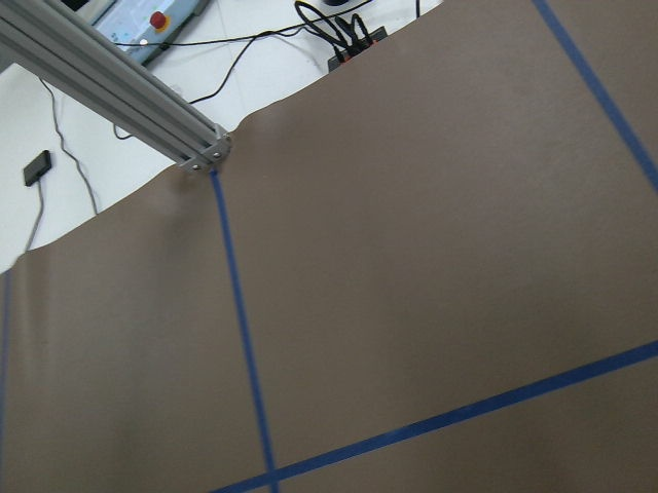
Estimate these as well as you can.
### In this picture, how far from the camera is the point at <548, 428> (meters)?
0.359 meters.

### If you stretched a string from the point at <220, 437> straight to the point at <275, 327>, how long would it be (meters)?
0.123 meters.

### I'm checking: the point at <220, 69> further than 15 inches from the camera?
Yes.

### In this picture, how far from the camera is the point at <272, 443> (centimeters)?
45.3 centimeters.

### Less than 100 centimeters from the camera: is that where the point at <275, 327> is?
Yes.

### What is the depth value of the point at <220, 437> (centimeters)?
48.1 centimeters.

